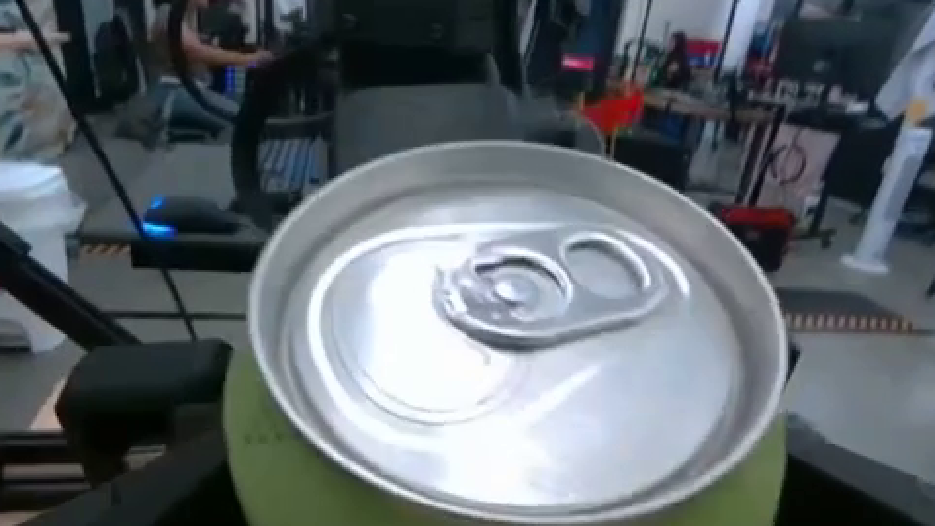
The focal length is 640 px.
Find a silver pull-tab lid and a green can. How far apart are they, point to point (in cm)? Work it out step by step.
Silver pull-tab lid: pixel (515, 300), depth ≈ 7.2 cm
Green can: pixel (507, 382), depth ≈ 6.7 cm
Gap across the image ≈ 0.9 cm
Depth gap = 7.2 − 6.7 = 0.5 cm
Total distance = √(gap across the image² + depth gap²) = √(0.9² + 0.5²) = 1.0 cm
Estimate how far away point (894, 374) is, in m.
2.544
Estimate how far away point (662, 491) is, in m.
0.061
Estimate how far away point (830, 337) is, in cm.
282.6
